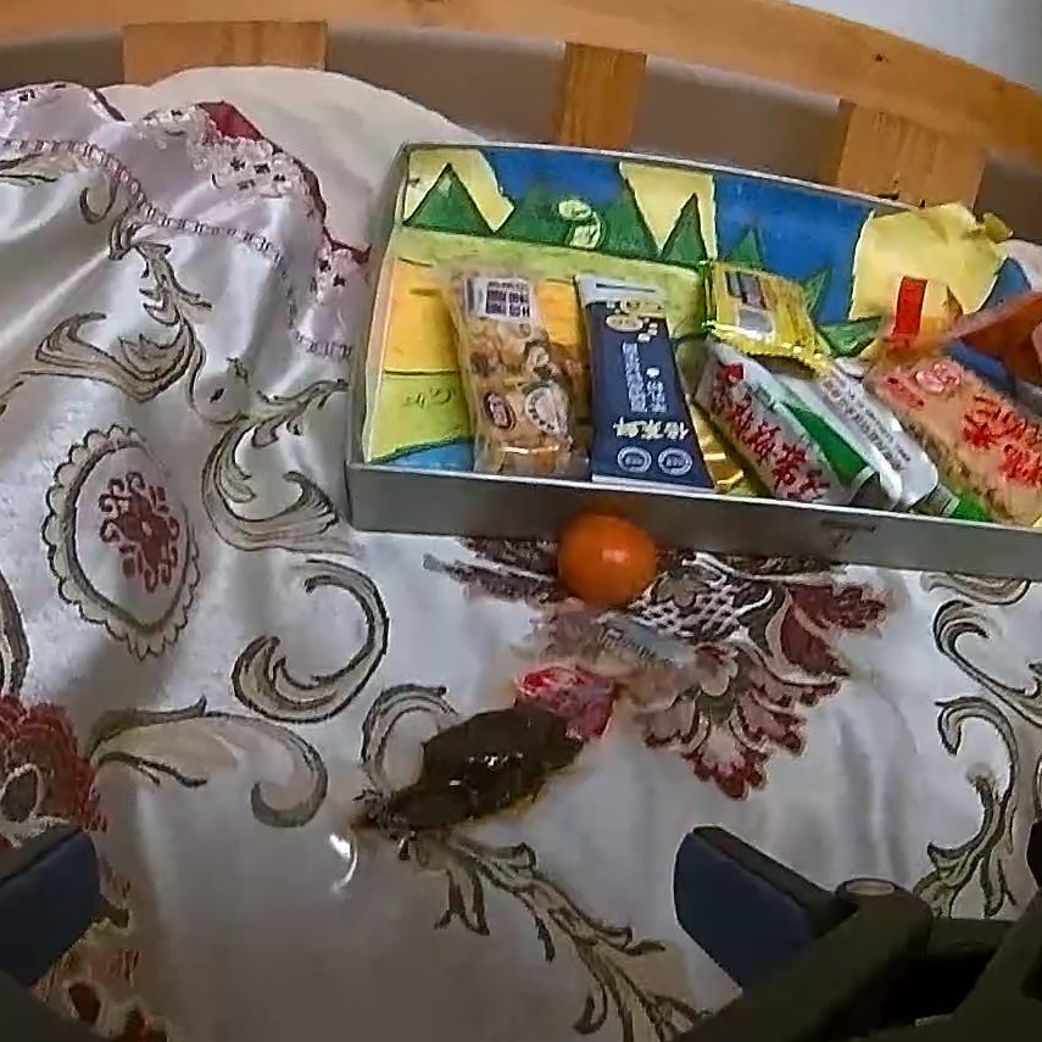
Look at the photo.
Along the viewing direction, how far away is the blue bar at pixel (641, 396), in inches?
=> The depth is 12.8 inches.
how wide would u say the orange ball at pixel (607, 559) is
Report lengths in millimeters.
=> 35 millimeters
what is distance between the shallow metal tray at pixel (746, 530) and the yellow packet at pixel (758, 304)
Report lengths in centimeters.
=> Close to 12.7 centimeters.
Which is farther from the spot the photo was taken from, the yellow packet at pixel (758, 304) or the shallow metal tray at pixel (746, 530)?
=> The more distant is the yellow packet.
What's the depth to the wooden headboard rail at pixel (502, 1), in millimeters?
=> The depth is 410 millimeters.
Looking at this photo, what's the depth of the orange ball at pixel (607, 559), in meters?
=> The camera is 0.285 meters from the orange ball at pixel (607, 559).
